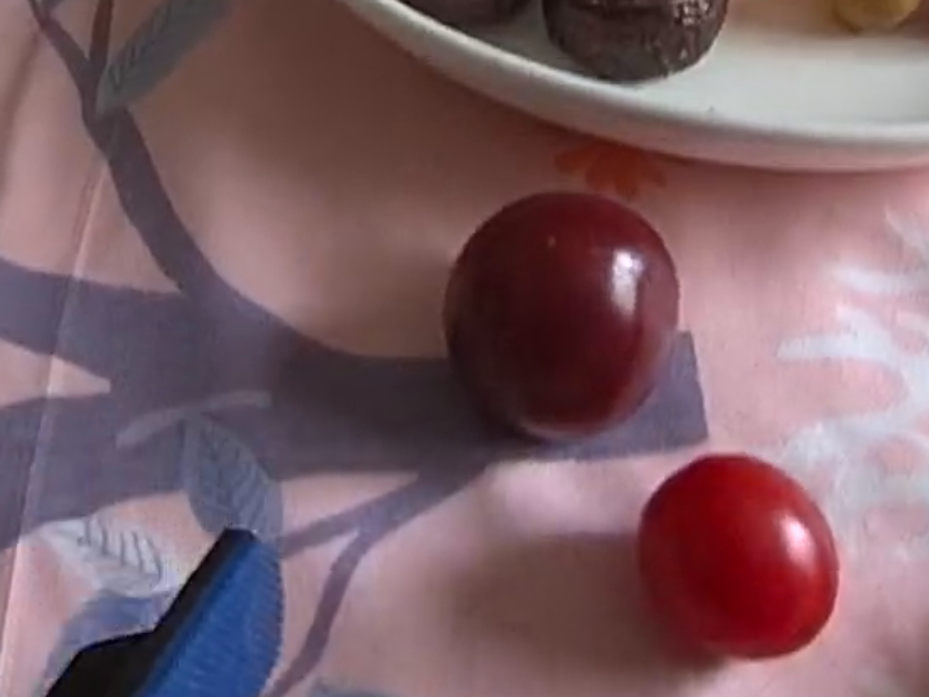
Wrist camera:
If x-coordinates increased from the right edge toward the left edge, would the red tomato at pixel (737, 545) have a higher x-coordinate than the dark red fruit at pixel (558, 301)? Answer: No.
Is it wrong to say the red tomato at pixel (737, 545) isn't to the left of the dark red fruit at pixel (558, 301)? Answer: No.
